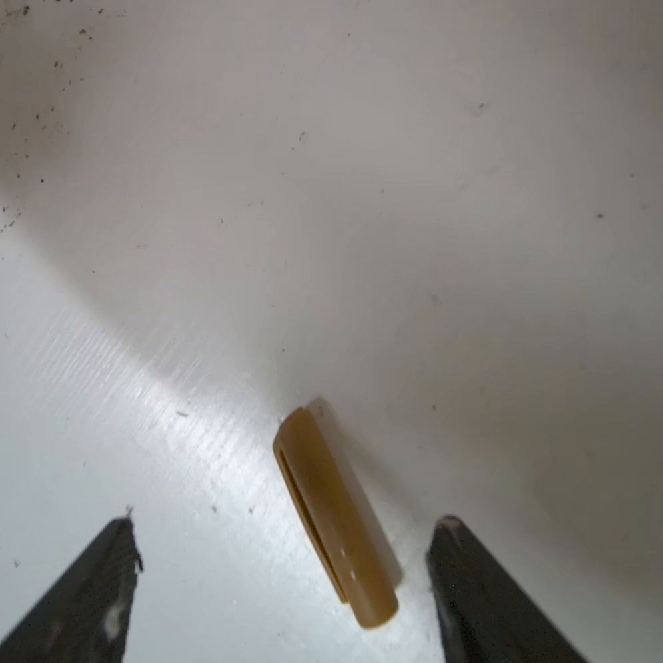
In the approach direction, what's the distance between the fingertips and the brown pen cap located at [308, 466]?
36 millimetres
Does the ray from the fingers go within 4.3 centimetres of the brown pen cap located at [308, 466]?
yes
